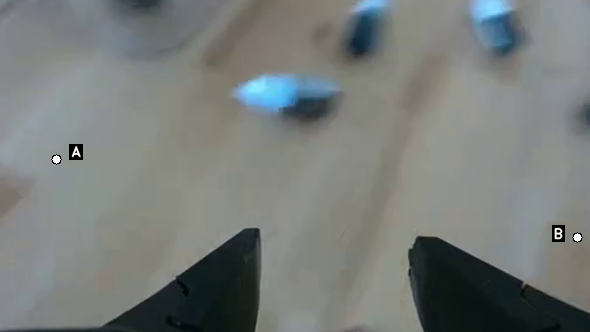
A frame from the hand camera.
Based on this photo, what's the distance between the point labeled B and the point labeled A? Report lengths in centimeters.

~28.4 centimeters

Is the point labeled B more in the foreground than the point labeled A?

No

